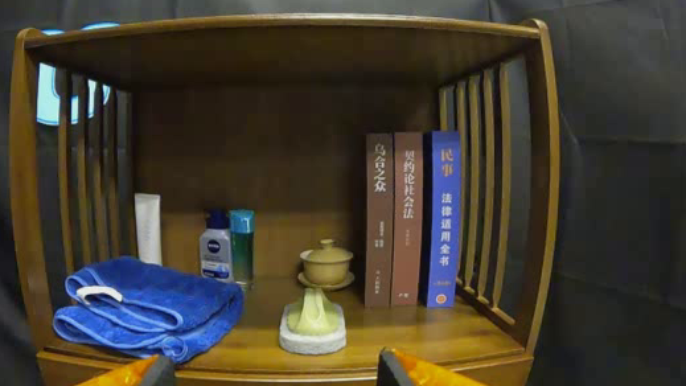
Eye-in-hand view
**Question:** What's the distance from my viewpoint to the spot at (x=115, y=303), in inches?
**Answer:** I'd say 16.3 in.

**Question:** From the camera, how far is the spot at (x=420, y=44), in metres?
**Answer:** Its depth is about 0.440 m.

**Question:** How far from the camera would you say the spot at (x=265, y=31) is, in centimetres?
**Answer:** Approximately 38.0 cm.

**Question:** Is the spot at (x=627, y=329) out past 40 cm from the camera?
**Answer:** Yes

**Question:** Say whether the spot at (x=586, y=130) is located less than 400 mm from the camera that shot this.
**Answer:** No

